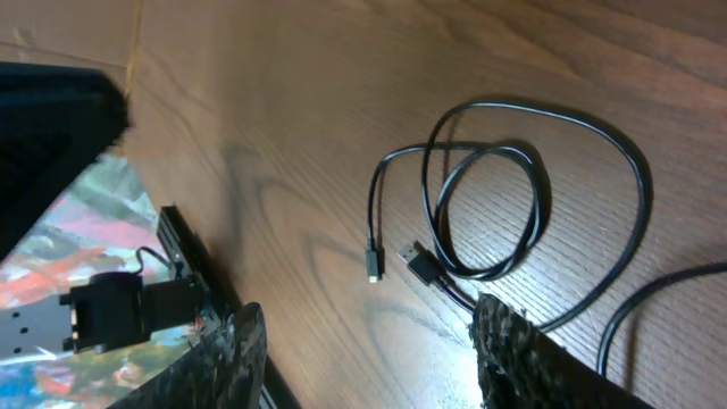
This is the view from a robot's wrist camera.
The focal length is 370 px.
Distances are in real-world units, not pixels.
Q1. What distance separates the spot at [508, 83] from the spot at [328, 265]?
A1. 0.218 metres.

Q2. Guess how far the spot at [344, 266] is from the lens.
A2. 0.335 metres.

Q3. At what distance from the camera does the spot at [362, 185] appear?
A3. 0.317 metres.

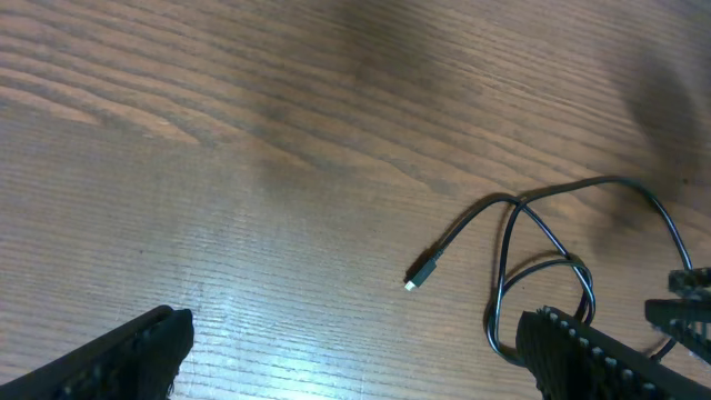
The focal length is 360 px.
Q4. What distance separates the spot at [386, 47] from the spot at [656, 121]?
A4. 0.238 metres.

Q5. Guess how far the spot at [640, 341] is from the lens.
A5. 0.296 metres.

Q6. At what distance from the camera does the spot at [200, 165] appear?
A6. 0.234 metres.

